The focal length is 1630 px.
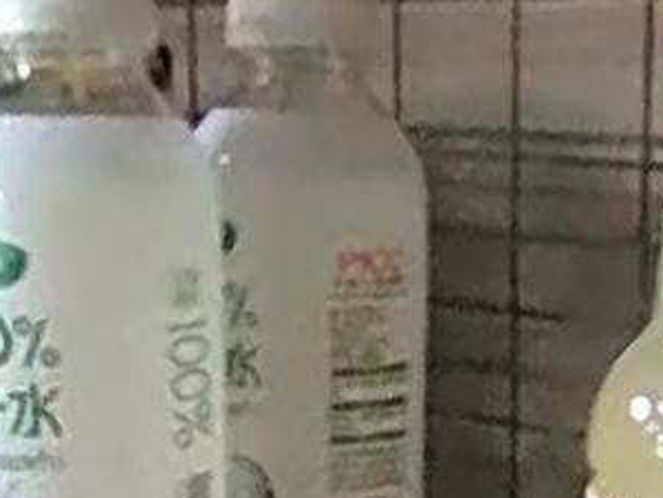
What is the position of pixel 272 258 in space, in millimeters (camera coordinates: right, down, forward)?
(-15, 3, 430)

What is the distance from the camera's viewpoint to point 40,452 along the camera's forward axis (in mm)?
381

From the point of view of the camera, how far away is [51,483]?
381mm

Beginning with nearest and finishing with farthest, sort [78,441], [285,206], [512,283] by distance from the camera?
[78,441], [285,206], [512,283]

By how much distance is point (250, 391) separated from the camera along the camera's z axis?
430 mm

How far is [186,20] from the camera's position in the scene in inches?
27.26

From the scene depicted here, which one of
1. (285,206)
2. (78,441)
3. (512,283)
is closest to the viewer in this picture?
(78,441)

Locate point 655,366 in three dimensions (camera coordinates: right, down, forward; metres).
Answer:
(0.062, 0.022, 0.310)

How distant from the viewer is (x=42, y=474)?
380mm

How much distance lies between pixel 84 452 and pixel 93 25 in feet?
0.329

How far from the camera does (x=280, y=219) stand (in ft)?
1.406

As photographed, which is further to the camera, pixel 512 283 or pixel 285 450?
pixel 512 283

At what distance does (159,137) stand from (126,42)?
0.094ft

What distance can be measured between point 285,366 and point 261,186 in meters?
0.048

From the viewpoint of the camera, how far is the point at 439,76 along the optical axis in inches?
25.02

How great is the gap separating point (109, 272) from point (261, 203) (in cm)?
5.6

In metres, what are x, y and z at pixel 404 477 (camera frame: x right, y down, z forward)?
(0.020, 0.062, 0.446)

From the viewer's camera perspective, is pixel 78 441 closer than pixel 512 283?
Yes

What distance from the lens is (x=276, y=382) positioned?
1.417 feet

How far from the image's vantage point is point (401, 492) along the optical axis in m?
0.449

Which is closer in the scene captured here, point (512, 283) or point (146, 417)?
point (146, 417)

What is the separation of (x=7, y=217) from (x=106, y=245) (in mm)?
26

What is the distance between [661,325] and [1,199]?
167 millimetres
